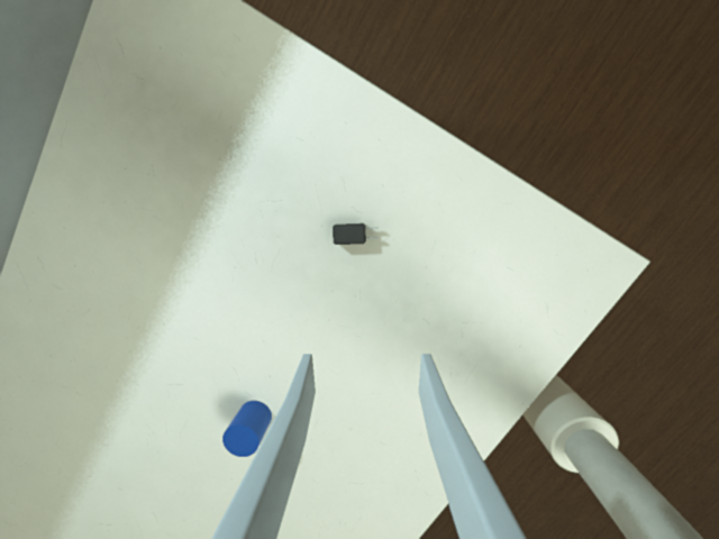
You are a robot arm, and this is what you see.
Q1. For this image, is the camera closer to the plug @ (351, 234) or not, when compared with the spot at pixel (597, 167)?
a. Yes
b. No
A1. a.

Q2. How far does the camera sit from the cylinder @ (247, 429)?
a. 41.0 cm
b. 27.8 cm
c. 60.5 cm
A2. a.

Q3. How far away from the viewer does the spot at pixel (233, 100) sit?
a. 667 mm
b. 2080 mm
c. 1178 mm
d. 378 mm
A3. d.

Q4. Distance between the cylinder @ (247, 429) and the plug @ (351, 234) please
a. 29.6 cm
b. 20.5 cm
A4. a.

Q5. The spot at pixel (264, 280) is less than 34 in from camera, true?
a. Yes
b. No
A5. a.

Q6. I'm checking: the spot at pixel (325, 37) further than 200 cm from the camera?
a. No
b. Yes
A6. a.

